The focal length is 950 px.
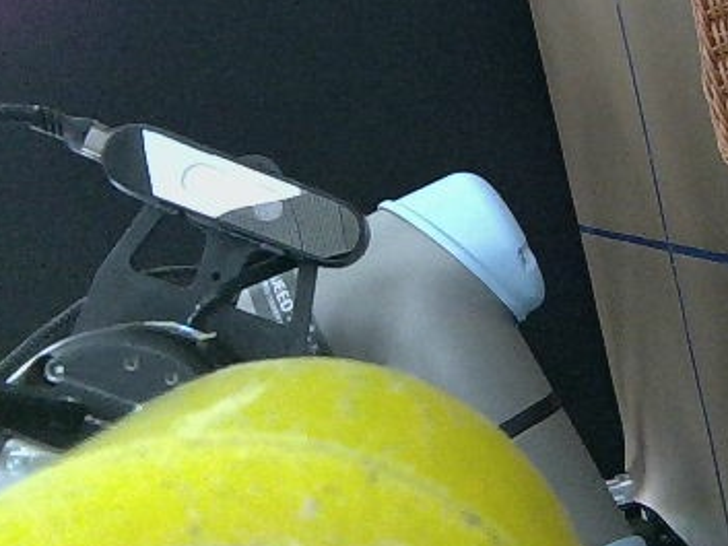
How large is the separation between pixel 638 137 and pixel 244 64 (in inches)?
24.23

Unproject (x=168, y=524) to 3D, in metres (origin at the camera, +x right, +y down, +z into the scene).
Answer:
(-0.020, 0.026, 0.102)

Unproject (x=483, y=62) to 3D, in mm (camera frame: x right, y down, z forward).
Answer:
(172, -305, 1358)

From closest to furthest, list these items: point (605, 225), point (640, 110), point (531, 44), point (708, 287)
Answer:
point (708, 287) → point (640, 110) → point (605, 225) → point (531, 44)

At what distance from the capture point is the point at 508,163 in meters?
1.37

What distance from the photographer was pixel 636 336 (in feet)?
3.90

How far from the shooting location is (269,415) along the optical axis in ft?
0.37

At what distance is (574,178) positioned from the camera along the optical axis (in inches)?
52.14

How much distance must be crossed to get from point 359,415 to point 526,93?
1.30 meters

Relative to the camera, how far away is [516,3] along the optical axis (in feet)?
4.42

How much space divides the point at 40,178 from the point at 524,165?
67.4 centimetres

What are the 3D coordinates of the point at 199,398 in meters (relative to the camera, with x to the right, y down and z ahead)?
(-0.020, 0.015, 0.121)

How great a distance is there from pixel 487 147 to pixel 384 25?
22.9 cm

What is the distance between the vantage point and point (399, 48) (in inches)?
53.49

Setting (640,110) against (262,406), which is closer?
(262,406)

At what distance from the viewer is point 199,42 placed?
53.56 inches

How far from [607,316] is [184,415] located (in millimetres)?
1258

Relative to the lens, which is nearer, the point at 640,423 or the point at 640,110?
the point at 640,110

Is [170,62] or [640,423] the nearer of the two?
[640,423]

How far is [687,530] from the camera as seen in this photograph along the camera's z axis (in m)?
1.17

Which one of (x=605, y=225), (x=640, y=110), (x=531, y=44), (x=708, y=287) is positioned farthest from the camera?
(x=531, y=44)

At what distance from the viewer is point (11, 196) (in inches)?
53.88

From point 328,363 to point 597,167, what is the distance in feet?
3.58
